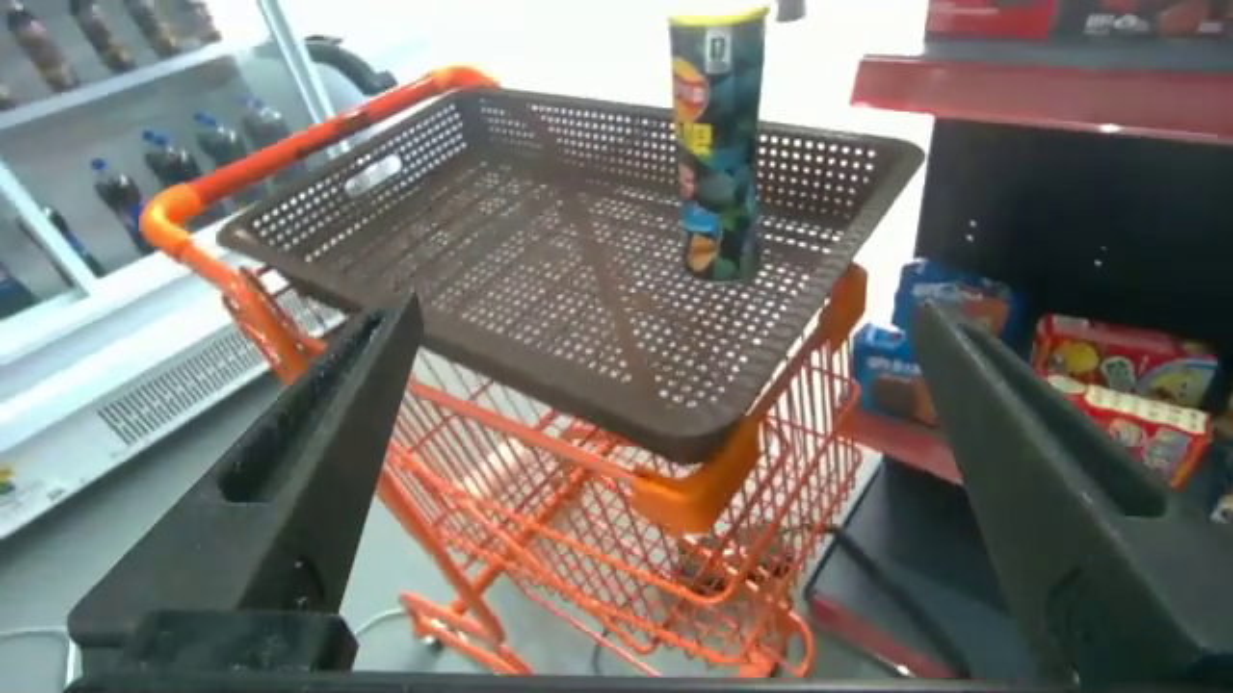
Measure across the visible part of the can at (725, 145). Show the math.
Actual size ≈ 5.4 cm
Endpoints: (679, 145), (756, 145)
Size in pixels = 756 - 679 = 77 px
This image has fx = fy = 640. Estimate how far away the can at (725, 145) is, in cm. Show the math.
Distance from the camera = focal length × actual size / size in pixels = 640 × 5.4 / 77 = 44.9 cm
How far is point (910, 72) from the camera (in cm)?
49.8
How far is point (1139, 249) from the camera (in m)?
0.606
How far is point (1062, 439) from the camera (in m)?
0.090
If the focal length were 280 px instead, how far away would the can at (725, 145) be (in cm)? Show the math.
Distance from the camera = focal length × actual size / size in pixels = 280 × 5.4 / 77 = 19.6 cm
